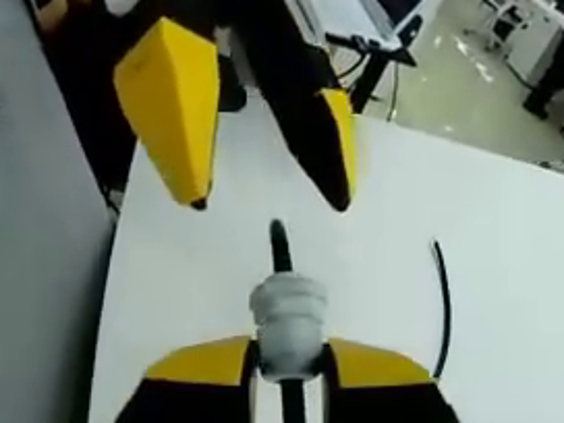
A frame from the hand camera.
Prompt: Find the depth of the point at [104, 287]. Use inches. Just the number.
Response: 14.9

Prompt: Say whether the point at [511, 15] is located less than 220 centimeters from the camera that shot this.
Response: Nope

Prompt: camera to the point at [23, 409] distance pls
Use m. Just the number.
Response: 0.248

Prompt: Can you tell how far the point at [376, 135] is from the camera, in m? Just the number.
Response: 0.656

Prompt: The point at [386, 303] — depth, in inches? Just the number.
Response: 17.7

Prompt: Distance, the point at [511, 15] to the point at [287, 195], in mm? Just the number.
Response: 4486

